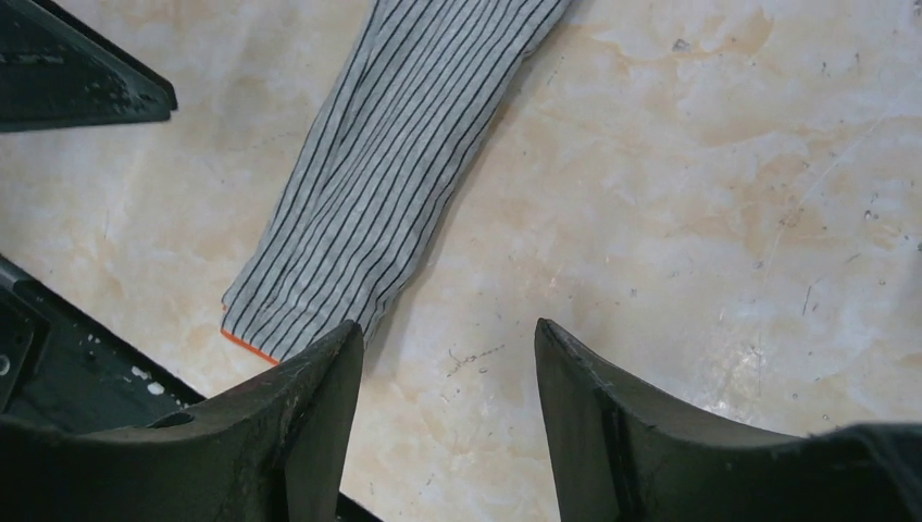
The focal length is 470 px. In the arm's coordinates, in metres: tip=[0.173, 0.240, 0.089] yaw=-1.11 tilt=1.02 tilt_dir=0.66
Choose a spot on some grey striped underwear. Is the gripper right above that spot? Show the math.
Grey striped underwear: at (395, 135)
Going straight down, the gripper lands at: (501, 326)
Error right in the image: about -0.049 m
Error up in the image: about 0.092 m
Image right, in the arm's axes = (cos(yaw), sin(yaw)) = (cos(-1.11), sin(-1.11)) = (0.445, -0.896)
Image up, in the arm's axes = (-sin(yaw), cos(yaw)) = (0.896, 0.445)
Move = error right * image right + error up * image up = -0.049 * (0.445, -0.896) + 0.092 * (0.896, 0.445) = (0.061, 0.085) m
Target = tip + move = (0.173, 0.240) + (0.061, 0.085) = (0.234, 0.325) m
Length of the move = sqrt(0.061^2 + 0.085^2) = 0.105 m
Lined up (within 0.02 m)? 0.105 >= 0.02, so no
